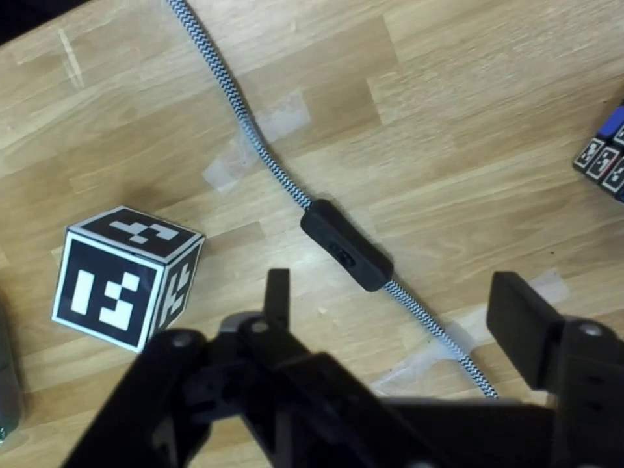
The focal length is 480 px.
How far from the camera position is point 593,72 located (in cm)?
23.7

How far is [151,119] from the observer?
0.269 metres

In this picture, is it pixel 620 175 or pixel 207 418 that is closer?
pixel 207 418

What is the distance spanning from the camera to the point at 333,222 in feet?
0.838

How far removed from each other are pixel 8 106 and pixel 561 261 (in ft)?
1.074

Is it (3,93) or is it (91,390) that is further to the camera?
(91,390)

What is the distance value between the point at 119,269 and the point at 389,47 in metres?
0.175

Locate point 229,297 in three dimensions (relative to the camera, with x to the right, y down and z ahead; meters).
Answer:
(-0.051, 0.039, 0.291)

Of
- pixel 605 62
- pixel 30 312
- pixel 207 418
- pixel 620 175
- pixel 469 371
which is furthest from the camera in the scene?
pixel 30 312

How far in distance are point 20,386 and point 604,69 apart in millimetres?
404

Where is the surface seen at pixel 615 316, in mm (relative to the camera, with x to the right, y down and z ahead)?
(168, 46, 266)

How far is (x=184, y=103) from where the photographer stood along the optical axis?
0.868ft

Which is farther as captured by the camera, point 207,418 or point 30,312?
point 30,312

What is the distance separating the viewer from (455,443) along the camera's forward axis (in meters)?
0.084

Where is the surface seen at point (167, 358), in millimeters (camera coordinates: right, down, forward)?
(-32, 28, 105)

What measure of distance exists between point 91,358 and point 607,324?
316mm

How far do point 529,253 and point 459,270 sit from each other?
0.124ft

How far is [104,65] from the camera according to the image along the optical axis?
0.265 metres

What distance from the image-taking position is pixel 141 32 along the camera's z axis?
258mm

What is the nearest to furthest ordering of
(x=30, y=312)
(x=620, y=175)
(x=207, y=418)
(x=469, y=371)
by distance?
(x=207, y=418)
(x=620, y=175)
(x=469, y=371)
(x=30, y=312)

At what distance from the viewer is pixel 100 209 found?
0.286 meters

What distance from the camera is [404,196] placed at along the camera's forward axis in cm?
26.3

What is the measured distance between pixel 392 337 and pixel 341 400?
0.673 feet
